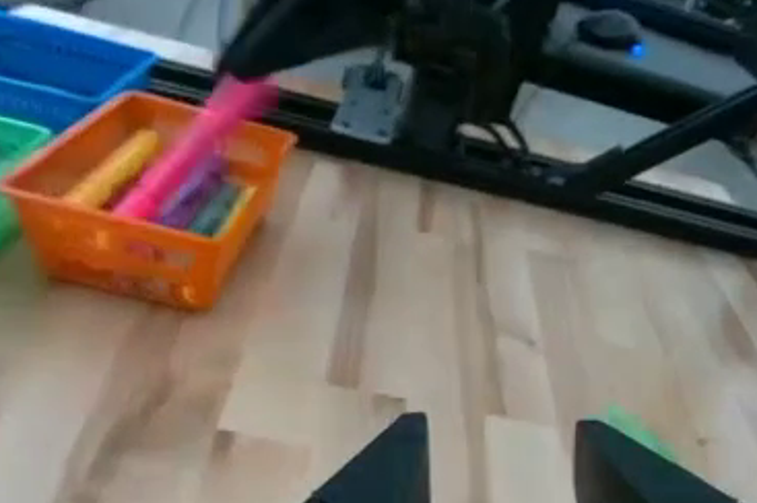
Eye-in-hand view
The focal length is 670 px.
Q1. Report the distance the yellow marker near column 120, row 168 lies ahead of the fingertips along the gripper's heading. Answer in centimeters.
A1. About 31.1 centimeters, forward only.

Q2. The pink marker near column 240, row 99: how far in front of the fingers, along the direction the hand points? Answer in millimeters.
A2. 297 millimeters from the fingertips.

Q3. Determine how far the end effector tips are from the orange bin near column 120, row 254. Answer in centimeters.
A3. Estimated at 29.2 centimeters.

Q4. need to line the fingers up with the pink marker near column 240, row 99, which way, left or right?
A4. Left, I think.

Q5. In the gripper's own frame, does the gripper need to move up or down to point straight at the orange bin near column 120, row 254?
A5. It's down in the gripper's frame.

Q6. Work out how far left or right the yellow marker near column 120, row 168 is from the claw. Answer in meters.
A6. Something like 0.209 meters to the left.

